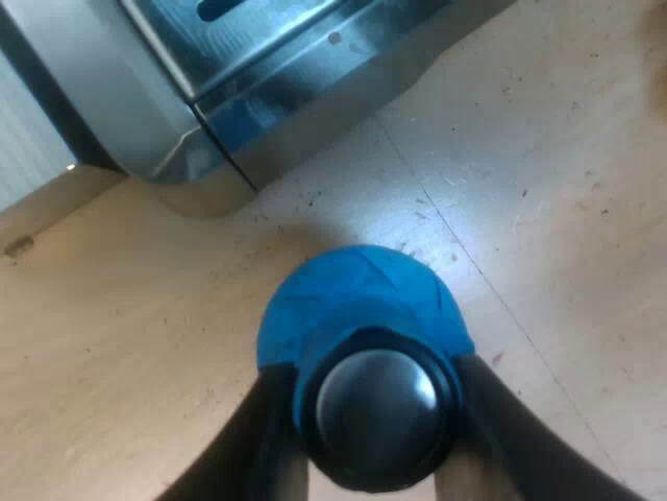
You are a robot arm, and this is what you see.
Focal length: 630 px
Between pixel (246, 459) and pixel (376, 94), which is nearer the lens?
Between pixel (246, 459) and pixel (376, 94), the nearer to the camera turns out to be pixel (246, 459).
I want to know how far pixel (191, 335) is from pixel (356, 360). Measure in cm.
The distance from pixel (191, 335) to pixel (356, 360) is 12.5 centimetres.
Pixel (356, 360) vs pixel (95, 120): is the first one farther from the camera? Answer yes or no.
No.
